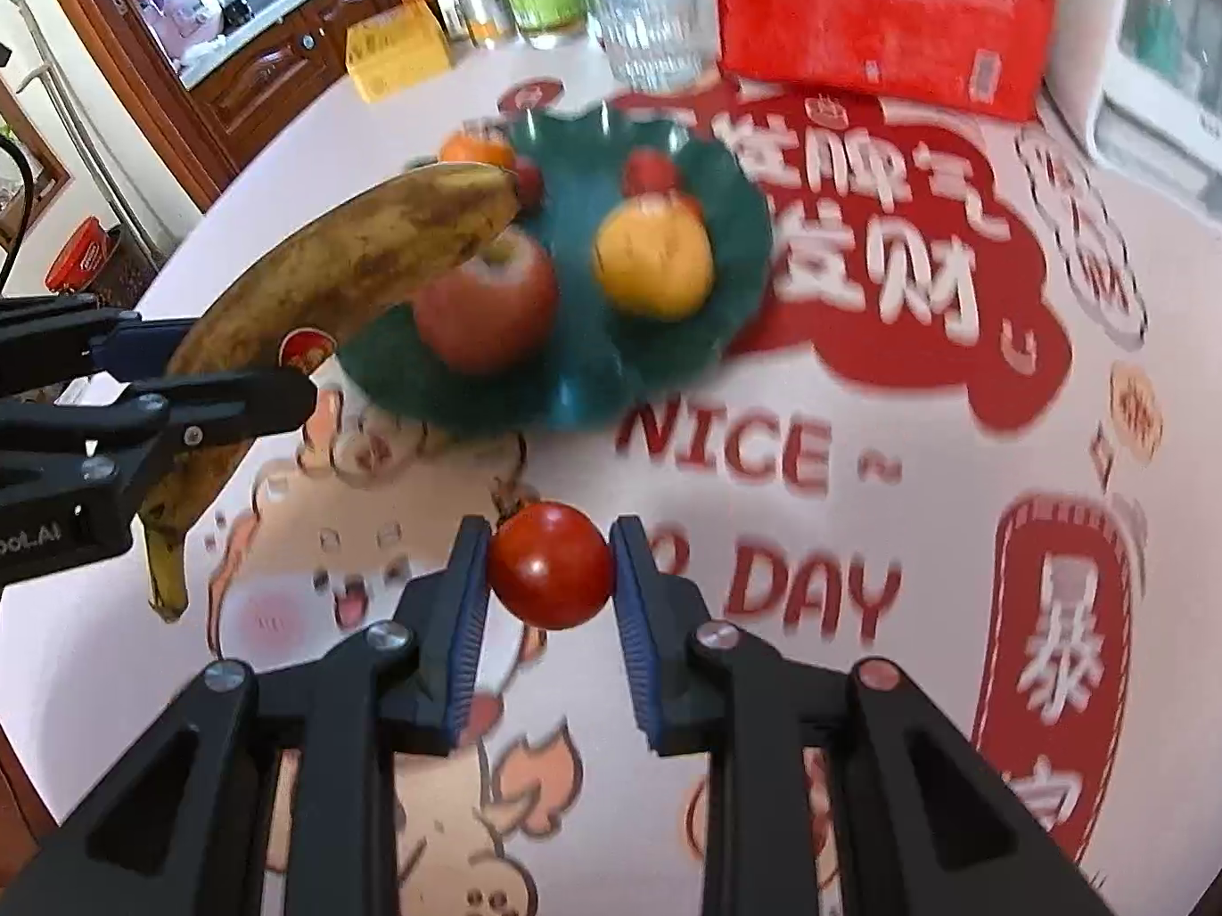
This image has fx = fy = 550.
Ignore everything else; how wide is the yellow fruit at (653, 265)? A rough figure will do.

around 52 millimetres

Which is closest to the camera between the small red tomato at (549, 562) and the dark green plate?

the small red tomato

